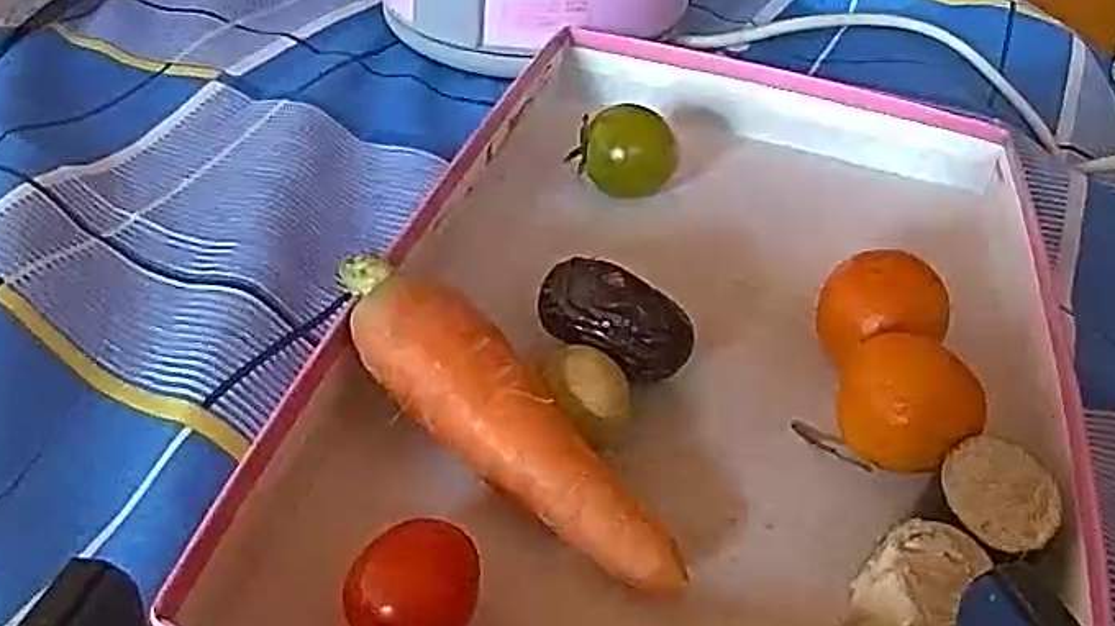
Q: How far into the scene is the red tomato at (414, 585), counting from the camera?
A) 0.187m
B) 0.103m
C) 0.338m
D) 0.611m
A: A)
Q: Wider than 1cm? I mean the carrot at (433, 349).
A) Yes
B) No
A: A)
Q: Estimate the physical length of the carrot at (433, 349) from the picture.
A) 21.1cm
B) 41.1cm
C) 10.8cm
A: C)
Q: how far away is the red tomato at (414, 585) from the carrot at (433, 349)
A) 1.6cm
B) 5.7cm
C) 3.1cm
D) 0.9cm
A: B)
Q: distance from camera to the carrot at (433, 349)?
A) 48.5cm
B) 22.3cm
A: B)
